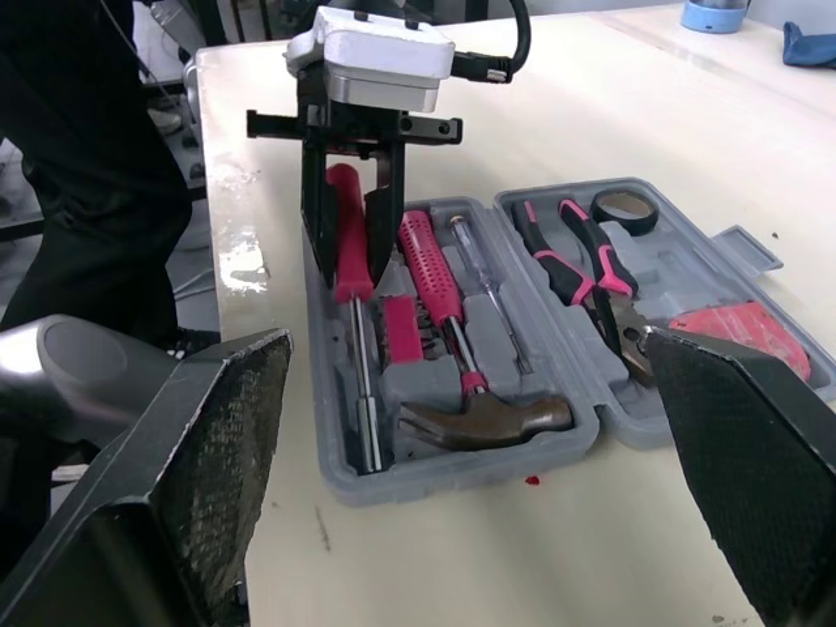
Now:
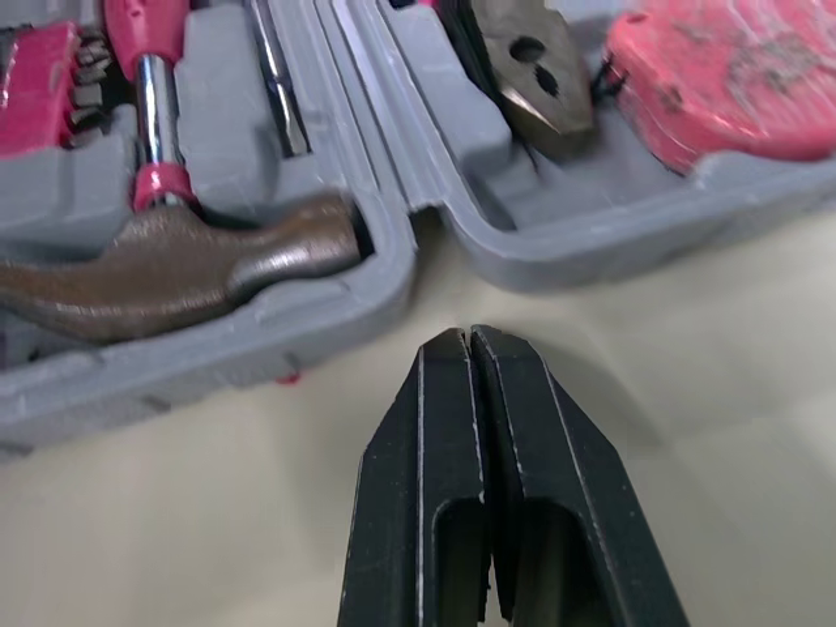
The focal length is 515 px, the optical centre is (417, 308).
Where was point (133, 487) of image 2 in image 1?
[465, 522]
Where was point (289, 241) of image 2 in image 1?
[543, 412]
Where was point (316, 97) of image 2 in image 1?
[536, 347]
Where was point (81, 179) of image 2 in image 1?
[436, 375]
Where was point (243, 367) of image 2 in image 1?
[528, 467]
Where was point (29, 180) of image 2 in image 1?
[417, 374]
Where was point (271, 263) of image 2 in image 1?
[537, 422]
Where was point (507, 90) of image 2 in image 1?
[625, 353]
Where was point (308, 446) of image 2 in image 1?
[547, 509]
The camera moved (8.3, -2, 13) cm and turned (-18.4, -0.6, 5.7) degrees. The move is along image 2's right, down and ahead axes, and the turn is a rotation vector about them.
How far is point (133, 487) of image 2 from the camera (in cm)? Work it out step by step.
Same point in image 1: (465, 522)
Lens distortion: small
Corrected for the turn = (465, 522) rotated by (18.4, 0.6, -5.7) degrees = (478, 340)
Shift in x = 478 − 133 = 345 px
Pixels from centre = 478 − 417 = 61 px
Depth = (focal length × move right − pixels from centre × move ahead) / shift = (515 × 8.3 − 61 × 13) / 345 = (4274.5 − 793) / 345 = 3481.5 / 345 = 10.1 cm
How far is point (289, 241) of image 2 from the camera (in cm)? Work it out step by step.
Same point in image 1: (543, 412)
Lens distortion: small
Corrected for the turn = (543, 412) rotated by (18.4, 0.6, -5.7) degrees = (549, 232)
Shift in x = 549 − 289 = 260 px
Pixels from centre = 549 − 417 = 132 px
Depth = (focal length × move right − pixels from centre × move ahead) / shift = (515 × 8.3 − 132 × 13) / 260 = (4274.5 − 1716) / 260 = 2558.5 / 260 = 9.8 cm
